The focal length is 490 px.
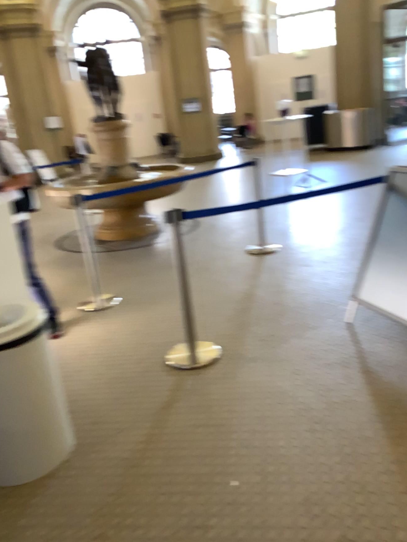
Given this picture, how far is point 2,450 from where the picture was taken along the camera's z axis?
2151 millimetres

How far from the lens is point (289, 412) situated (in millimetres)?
2468

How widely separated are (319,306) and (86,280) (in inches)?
92.6

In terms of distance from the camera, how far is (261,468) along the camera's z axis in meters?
2.12

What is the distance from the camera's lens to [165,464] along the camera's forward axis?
2.21 m

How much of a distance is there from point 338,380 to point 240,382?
0.54 m

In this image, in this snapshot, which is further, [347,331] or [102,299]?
[102,299]

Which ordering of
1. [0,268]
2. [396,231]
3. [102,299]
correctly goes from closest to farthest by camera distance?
[0,268] < [396,231] < [102,299]

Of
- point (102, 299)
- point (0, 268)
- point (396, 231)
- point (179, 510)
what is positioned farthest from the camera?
point (102, 299)

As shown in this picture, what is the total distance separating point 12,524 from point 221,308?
2.17 m

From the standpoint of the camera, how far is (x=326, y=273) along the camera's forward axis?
4320 mm

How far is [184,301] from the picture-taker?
2.89m

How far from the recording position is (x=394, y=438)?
2210 millimetres

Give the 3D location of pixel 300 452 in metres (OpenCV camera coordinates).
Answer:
(0.43, 0.80, 2.19)

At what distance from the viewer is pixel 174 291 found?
4.38 m

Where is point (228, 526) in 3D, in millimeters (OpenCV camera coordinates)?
(94, 956, 1847)

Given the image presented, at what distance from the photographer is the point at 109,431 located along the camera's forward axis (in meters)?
2.49

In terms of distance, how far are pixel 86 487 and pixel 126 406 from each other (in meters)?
0.60

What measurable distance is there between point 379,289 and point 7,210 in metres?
2.22

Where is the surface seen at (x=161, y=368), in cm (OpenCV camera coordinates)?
(-26, 61, 305)

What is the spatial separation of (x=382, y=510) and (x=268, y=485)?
44 centimetres
